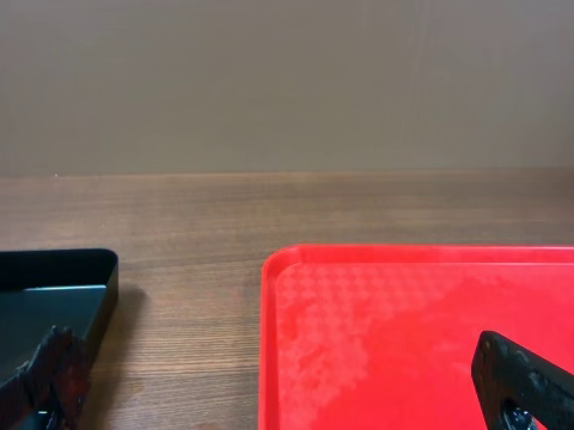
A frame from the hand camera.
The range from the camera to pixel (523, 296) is 37 cm.
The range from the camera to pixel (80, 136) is 56 cm.
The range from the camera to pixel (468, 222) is 50 cm.
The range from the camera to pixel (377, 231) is 48 cm.
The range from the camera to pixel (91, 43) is 50 cm.
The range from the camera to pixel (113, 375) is 29 cm.
